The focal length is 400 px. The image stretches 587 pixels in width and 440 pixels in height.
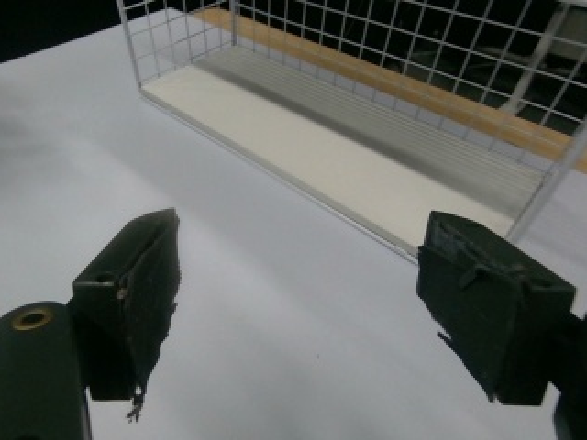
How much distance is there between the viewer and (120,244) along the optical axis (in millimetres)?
77

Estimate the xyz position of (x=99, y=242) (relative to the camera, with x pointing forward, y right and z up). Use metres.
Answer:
(0.301, -0.152, -0.018)

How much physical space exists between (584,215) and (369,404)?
0.846ft

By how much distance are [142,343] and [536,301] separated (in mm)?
69

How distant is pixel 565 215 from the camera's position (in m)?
0.354

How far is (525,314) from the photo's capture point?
7.0cm

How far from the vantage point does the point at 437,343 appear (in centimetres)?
26.5

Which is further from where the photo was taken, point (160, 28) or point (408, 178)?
point (160, 28)

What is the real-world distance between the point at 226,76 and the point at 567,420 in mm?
464

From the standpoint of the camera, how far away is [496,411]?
0.239m

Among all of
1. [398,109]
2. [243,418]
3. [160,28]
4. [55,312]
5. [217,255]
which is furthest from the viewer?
[160,28]

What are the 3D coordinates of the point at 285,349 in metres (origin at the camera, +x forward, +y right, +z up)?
(0.254, -0.006, -0.082)

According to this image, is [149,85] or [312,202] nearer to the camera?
[312,202]

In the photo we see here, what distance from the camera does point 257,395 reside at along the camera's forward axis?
23.3 centimetres

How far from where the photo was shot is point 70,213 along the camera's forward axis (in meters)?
0.320

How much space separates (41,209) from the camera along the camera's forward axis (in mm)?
320

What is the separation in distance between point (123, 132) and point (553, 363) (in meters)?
0.414

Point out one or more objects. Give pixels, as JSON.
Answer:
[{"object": "wire grid wall", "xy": [420, 55]}]
